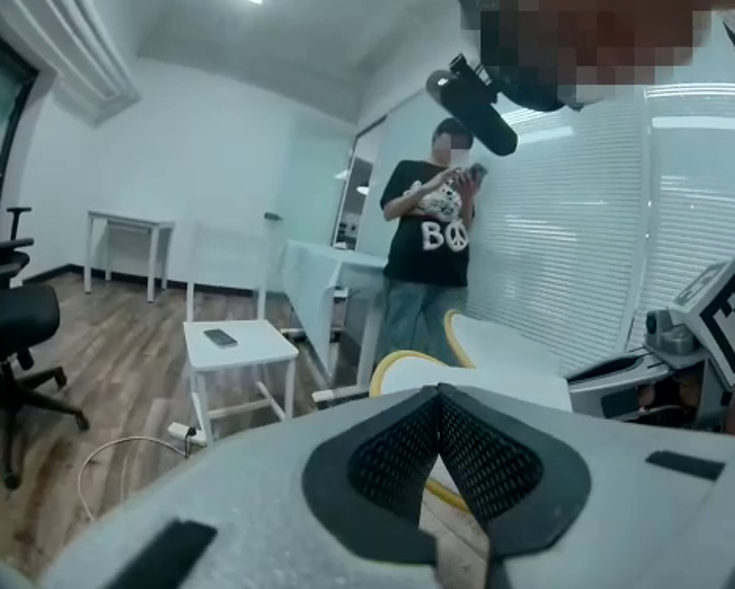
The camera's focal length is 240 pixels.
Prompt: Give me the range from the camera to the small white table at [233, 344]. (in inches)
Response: About 34.3in from the camera.

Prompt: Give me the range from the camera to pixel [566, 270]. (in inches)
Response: About 26.7in from the camera.

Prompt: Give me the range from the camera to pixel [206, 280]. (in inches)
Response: About 102.9in from the camera.

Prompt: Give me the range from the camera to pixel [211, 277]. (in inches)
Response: About 103.6in from the camera.

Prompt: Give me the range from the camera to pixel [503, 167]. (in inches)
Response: About 36.4in from the camera.

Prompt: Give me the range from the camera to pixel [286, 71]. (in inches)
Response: About 89.0in from the camera.

